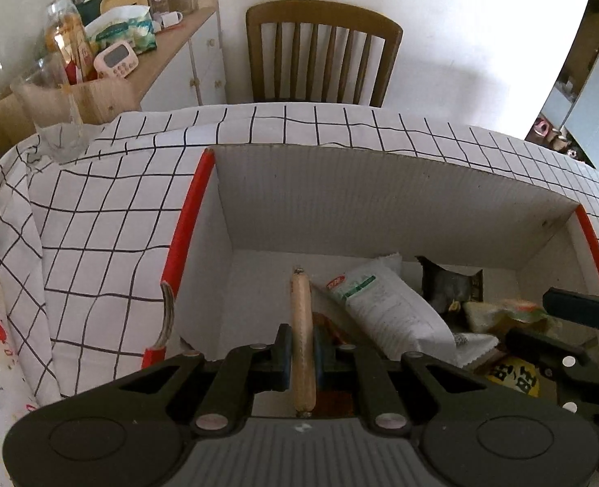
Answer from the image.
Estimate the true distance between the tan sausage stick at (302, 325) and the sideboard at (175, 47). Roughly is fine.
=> 561 millimetres
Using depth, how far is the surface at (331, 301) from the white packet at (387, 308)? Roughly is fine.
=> 61 millimetres
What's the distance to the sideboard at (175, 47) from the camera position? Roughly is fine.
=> 449 millimetres
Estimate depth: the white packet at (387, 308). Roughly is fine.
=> 160 millimetres
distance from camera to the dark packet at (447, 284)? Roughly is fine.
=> 198 millimetres
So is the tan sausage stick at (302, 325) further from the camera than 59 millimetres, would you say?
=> Yes
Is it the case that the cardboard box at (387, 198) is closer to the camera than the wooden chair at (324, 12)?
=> Yes
